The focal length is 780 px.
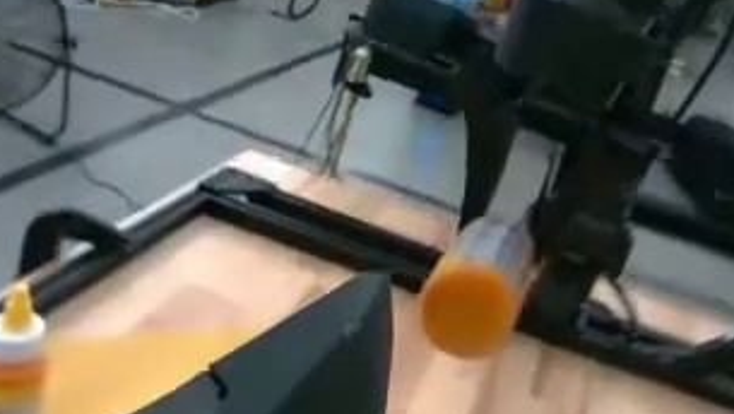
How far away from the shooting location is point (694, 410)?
81.6cm

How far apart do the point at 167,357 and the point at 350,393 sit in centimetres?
57.4

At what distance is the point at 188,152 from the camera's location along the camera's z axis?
2.585m

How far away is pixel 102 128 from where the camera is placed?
2.612 m

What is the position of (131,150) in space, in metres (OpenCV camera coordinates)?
(-0.688, -0.173, 2.526)

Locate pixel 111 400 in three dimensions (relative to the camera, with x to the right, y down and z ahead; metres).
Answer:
(-0.172, 0.134, 0.594)

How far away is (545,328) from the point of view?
92.0cm

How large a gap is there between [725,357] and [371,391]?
2.868ft

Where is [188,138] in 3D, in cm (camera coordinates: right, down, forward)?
(-55.2, -22.3, 266.0)

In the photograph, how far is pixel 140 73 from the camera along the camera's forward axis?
2.988 metres

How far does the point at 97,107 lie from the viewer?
2.712 metres

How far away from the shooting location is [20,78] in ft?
8.960

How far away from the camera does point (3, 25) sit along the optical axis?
2.731 meters

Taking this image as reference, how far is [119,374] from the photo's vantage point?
0.610 m
